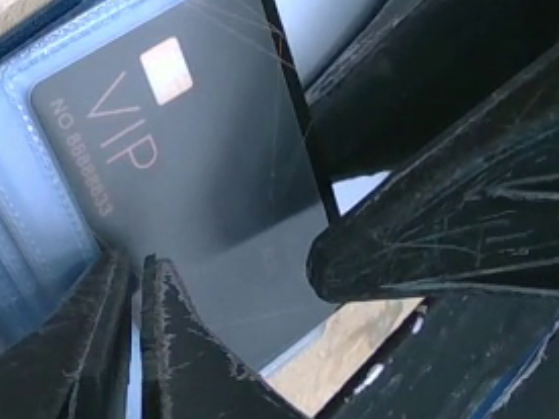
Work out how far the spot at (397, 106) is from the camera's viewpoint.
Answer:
17.7 centimeters.
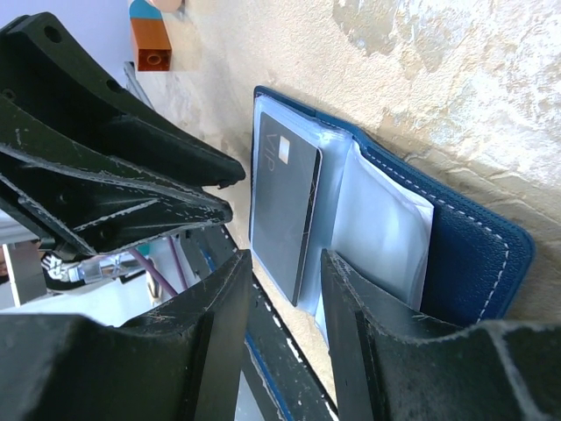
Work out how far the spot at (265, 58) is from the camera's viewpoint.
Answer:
18.2 centimeters.
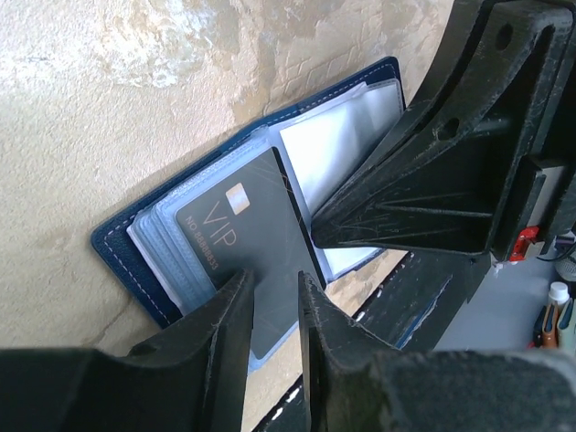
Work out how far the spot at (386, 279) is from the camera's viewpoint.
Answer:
26.0 centimeters.
